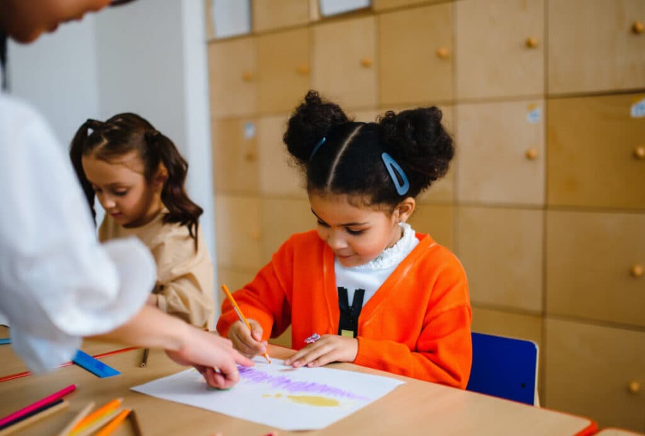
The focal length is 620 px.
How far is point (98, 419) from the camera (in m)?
0.847
